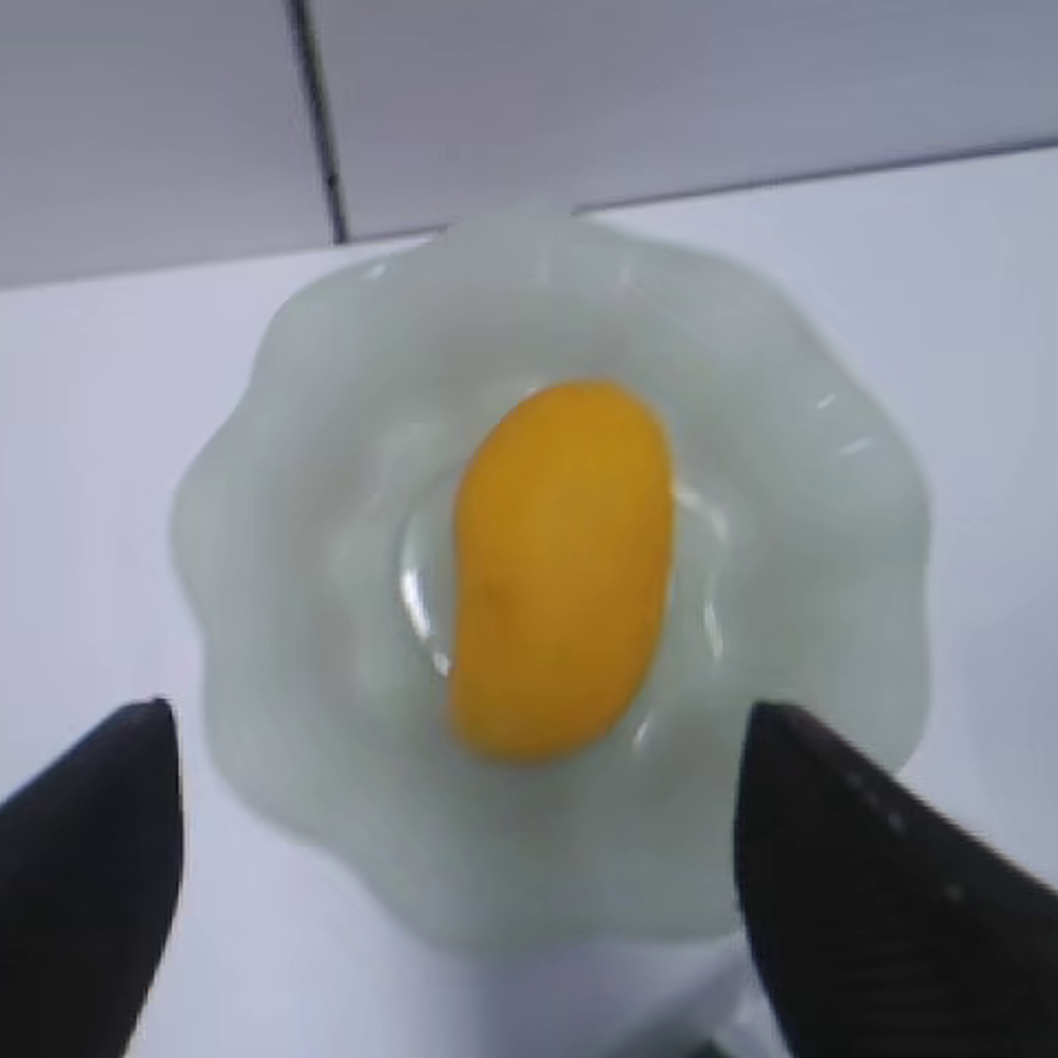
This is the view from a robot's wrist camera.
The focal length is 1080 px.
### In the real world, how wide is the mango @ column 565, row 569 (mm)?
About 61 mm, judging by the image.

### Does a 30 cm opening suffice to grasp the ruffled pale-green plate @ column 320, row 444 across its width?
yes

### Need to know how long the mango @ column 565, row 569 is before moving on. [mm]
Looks like 111 mm.

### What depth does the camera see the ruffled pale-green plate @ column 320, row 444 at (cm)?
Estimated at 33 cm.

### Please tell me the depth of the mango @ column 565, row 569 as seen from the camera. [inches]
Looks like 12 in.

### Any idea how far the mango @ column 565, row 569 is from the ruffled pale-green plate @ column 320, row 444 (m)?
roughly 0.08 m

